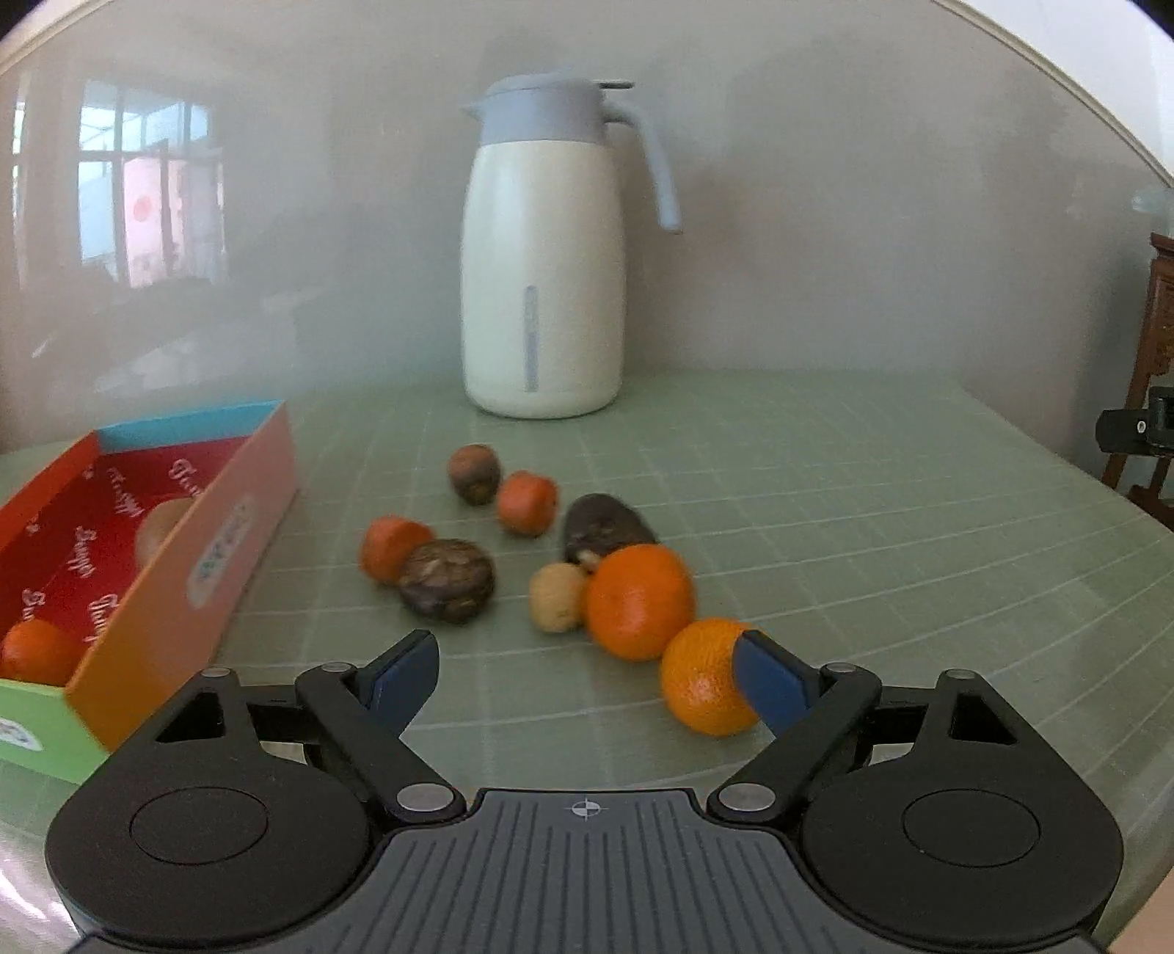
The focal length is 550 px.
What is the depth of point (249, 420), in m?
0.286
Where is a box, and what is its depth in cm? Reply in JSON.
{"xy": [152, 627], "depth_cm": 14.4}
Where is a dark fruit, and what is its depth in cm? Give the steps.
Pixel: (446, 577)
Opposite edges: (401, 571), (494, 588)
Size in the image = √((494 − 401)² + (588 − 571)²) = 95 px
Real size ≈ 3.8 cm
Depth = focal length × real size ÷ size in the image = 550 × 3.8 ÷ 95 = 22.0 cm
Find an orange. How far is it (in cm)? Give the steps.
Pixel: (642, 588)
Opposite edges: (598, 643), (678, 556)
Size in the image = √((678 − 598)² + (643 − 556)²) = 118 px
Real size ≈ 4.1 cm
Depth = focal length × real size ÷ size in the image = 550 × 4.1 ÷ 118 = 19.1 cm
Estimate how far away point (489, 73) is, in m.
0.365
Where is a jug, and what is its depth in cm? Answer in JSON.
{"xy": [544, 223], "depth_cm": 33.7}
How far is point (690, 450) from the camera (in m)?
0.361
